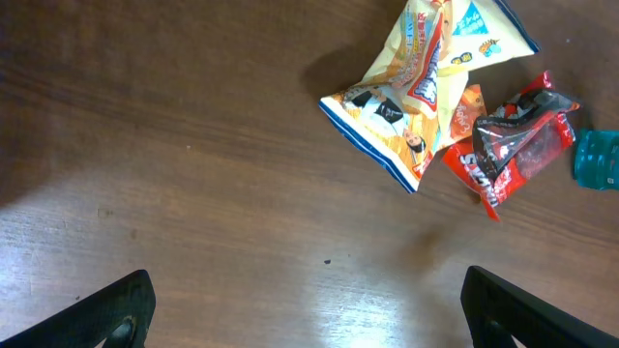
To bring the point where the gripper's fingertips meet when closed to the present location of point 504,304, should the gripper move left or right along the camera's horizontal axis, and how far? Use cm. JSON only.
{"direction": "right", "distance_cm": 4.8}

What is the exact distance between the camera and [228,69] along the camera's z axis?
12.34 inches

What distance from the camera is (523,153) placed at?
36.5 centimetres

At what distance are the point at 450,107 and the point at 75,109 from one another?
1.214 feet

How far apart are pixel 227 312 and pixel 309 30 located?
327 millimetres

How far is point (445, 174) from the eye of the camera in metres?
0.390

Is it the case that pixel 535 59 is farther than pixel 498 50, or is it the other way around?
pixel 535 59

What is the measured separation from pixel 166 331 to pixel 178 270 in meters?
0.076

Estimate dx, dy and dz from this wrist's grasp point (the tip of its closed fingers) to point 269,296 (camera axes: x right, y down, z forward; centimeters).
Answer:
(-4.8, 11.0, 27.6)

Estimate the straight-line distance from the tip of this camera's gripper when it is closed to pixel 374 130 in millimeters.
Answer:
236

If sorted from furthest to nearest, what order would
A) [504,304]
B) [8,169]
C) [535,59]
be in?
[535,59]
[8,169]
[504,304]

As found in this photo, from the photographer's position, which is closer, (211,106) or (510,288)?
(510,288)

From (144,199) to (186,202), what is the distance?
1.60 inches

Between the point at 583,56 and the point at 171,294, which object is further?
the point at 583,56

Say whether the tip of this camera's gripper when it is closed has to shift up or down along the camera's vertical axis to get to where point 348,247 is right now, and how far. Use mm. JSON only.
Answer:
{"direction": "down", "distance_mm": 55}

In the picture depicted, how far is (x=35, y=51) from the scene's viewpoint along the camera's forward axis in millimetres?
277

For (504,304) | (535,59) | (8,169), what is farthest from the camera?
(535,59)

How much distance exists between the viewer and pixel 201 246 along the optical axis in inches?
13.50

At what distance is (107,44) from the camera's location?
0.943ft

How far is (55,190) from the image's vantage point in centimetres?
30.2

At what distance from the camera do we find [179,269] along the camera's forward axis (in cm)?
34.3

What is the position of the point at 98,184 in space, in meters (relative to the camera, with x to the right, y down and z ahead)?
(-0.211, 0.009, 0.309)

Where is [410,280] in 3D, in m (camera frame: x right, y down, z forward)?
(0.131, 0.139, 0.410)

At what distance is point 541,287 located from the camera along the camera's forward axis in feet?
1.511

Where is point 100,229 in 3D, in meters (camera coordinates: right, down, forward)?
(-0.215, 0.056, 0.317)

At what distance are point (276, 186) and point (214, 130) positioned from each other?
0.287 feet

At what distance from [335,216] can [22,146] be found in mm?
316
